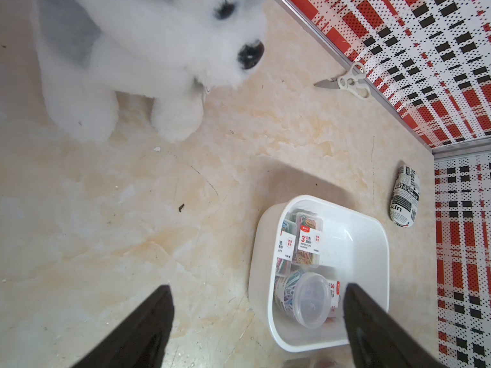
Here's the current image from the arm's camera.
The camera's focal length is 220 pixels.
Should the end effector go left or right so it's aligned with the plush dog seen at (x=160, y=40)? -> left
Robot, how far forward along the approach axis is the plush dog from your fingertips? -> 6 centimeters
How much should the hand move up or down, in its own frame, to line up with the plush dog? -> up 9 centimeters
